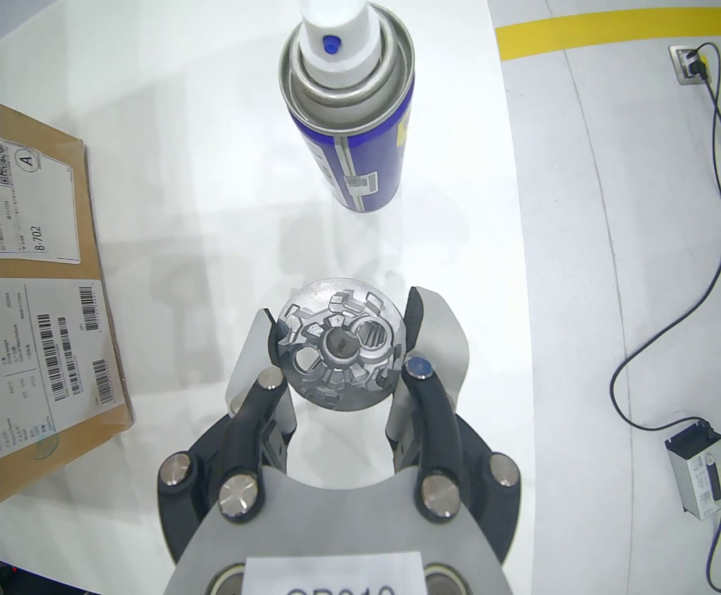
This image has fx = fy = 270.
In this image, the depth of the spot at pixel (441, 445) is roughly 2.6 inches.
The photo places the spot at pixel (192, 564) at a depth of 2.0 inches.
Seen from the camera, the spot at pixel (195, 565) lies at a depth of 2.0 inches.
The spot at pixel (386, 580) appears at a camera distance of 2.0 inches.
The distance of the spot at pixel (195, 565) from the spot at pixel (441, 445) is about 2.2 inches.
